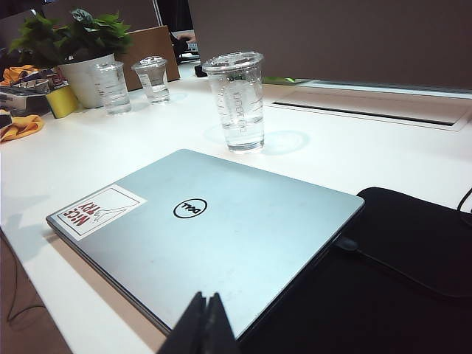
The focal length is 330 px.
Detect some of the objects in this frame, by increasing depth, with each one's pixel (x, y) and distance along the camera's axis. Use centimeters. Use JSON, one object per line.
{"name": "black mouse pad", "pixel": [348, 303], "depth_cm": 26.1}
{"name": "black cable", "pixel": [348, 245], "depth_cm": 30.8}
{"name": "silver laptop", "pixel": [184, 223], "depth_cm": 36.7}
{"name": "clear plastic cup", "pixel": [235, 80], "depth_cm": 48.3}
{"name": "clear plastic cup", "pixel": [108, 78], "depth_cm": 87.0}
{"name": "clear plastic cup", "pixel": [151, 70], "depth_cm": 88.0}
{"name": "green potted plant", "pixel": [88, 40], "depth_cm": 89.2}
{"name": "yellow sponge", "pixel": [62, 101], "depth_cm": 96.1}
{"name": "brown cardboard box", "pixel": [152, 41], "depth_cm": 106.7}
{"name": "orange cloth", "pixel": [12, 74], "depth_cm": 109.6}

